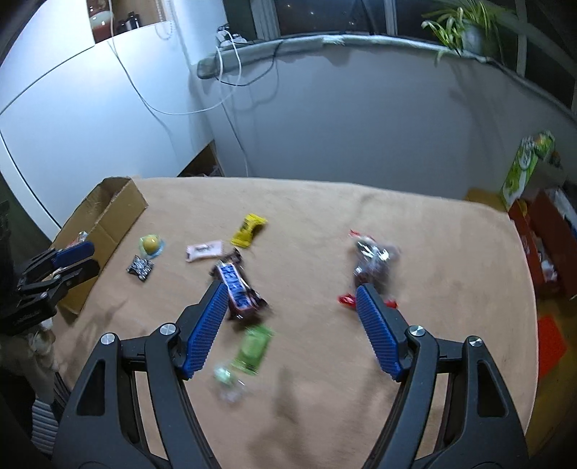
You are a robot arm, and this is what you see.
Figure out whether the surface at <359, 215> or the surface at <192, 145> is nearer the camera.
=> the surface at <359, 215>
How far apart are the surface at <147, 121> and the surface at <359, 215> in real space, point to point?
=> 61.2 centimetres
Distance from camera to the surface at <147, 121>: does it exceed 30 centimetres?
=> yes
Distance of the surface at <220, 373> relative to the surface at <158, 278>?
=> 15.0 centimetres
